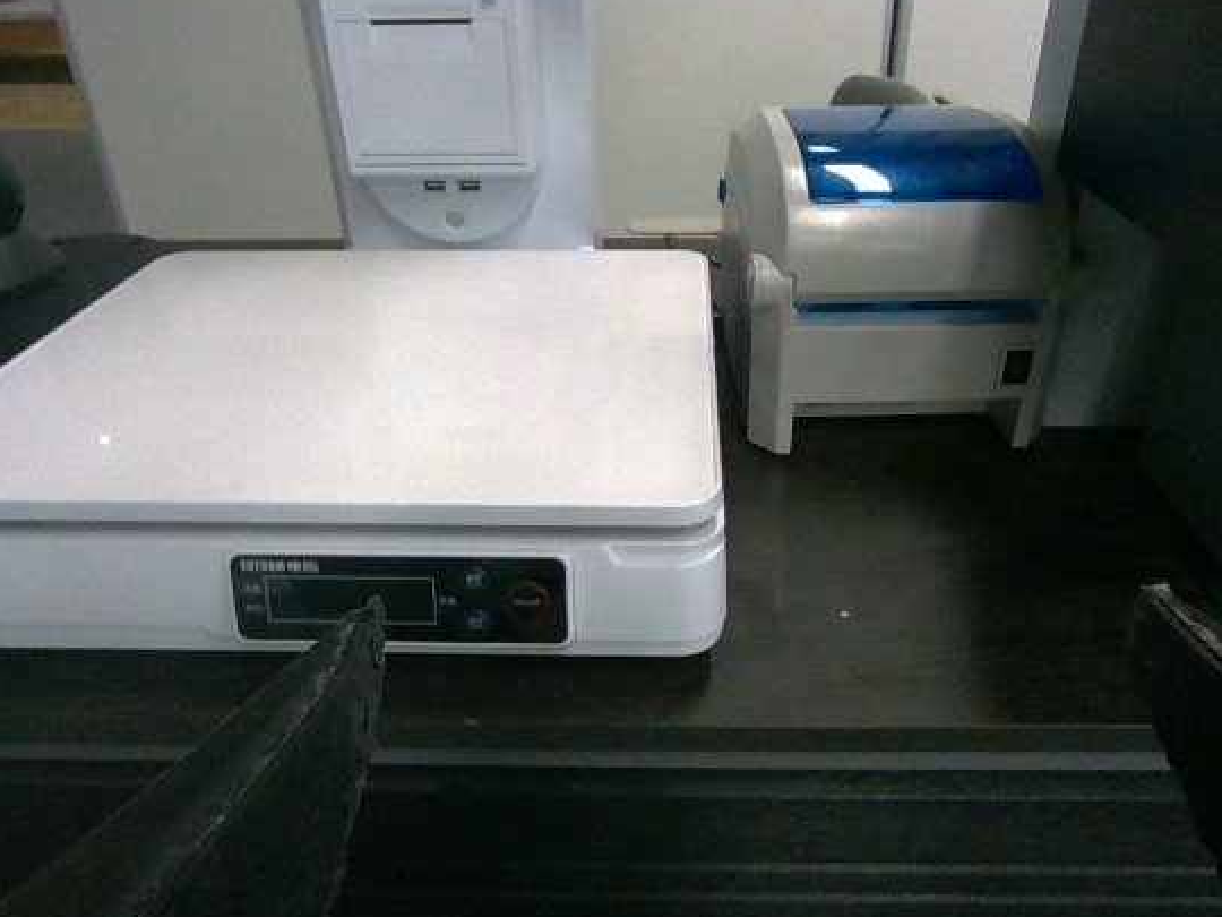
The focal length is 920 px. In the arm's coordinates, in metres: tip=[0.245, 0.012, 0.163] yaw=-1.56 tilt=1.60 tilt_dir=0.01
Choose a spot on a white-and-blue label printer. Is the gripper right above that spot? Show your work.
White-and-blue label printer: at (892, 275)
Spot straight below the gripper: below the picture
Error right in the picture ≈ 0.108 m
Error up in the picture ≈ 0.394 m
Picture right, in the arm's axes = (cos(yaw), sin(yaw)) = (cos(-1.56), sin(-1.56)) = (0.011, -1.000)
Picture up, in the arm's axes = (-sin(yaw), cos(yaw)) = (1.000, 0.011)
Move = error right × picture right + error up × picture up = 0.108 × (0.011, -1.000) + 0.394 × (1.000, 0.011) = (0.395, -0.104) m
New position = tip + move = (0.245, 0.012) + (0.395, -0.104) = (0.640, -0.092) m
Length of the move = √(0.395² + (-0.104)²) = 0.408 m
Lined up (within 0.02 m)? 0.408 ≥ 0.02, so no
